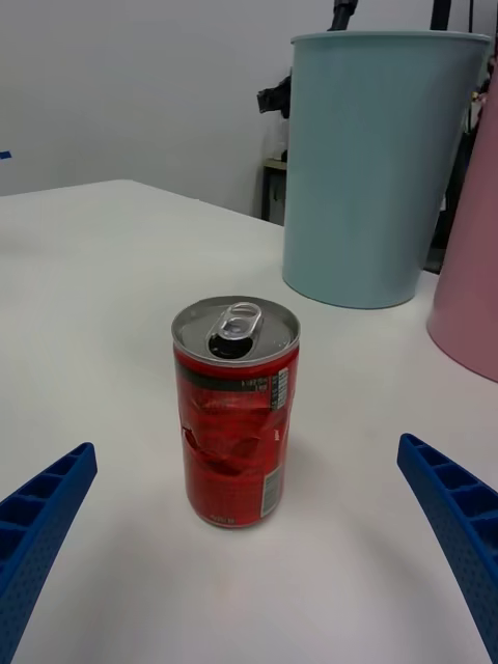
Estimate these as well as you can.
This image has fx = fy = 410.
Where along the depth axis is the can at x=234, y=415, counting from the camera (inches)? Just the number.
6.3
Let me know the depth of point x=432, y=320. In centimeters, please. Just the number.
35.7
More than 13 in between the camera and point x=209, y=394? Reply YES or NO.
NO.
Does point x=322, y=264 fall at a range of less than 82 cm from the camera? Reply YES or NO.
YES.
